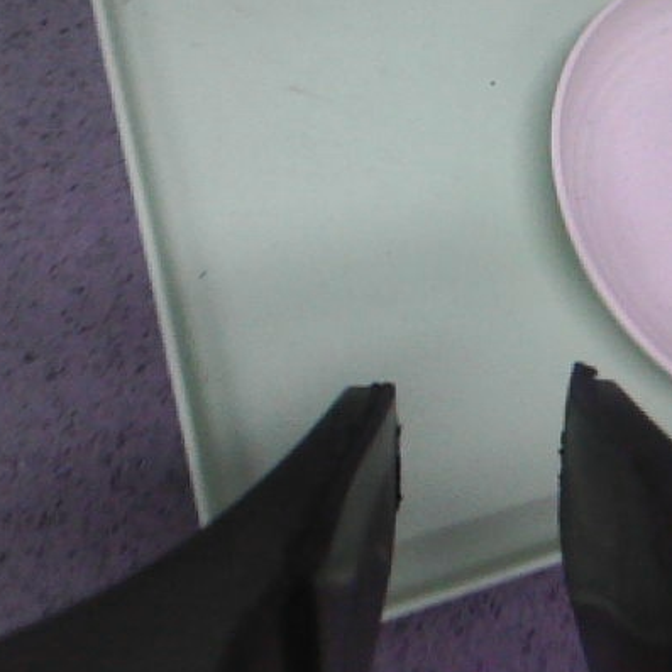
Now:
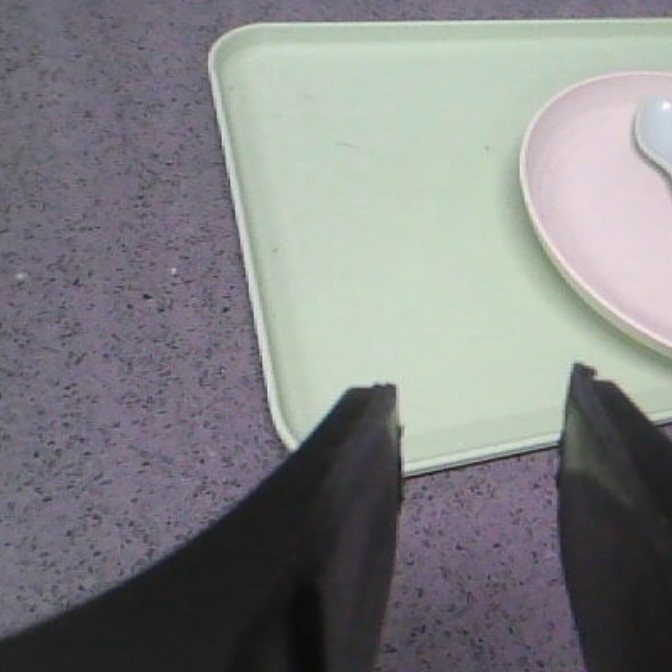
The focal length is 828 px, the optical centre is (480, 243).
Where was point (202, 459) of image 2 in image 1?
hidden
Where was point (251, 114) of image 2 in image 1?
[158, 42]
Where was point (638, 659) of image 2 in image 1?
on the gripper
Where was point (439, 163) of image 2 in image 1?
[426, 111]
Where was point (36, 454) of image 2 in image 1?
out of view
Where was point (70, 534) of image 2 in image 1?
out of view
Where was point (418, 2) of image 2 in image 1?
out of view
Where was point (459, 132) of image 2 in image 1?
[454, 57]
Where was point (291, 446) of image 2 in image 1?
hidden
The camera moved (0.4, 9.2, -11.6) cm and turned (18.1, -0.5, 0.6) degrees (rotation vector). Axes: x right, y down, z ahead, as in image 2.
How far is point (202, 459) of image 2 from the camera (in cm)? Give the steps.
Match in image 1: hidden, so can't triangulate
Depth ≈ 30.3 cm
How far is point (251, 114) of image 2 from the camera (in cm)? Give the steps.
Match in image 1: (158, 42)
Lens distortion: small
Without the rotation = (158, 42) rotated by (-18.1, 0.5, -0.6) degrees = (173, 311)
Shift in y = 311 - 114 = 197 px
Pixels from centre = 311 - 243 = 68 px
Depth = (focal length * move down - pixels from centre * move ahead) / shift = (828 * 9.2 - 68 * (-11.6)) / 197 = (7617.6 - (-788.8)) / 197 = 8406.4 / 197 = 42.7 cm
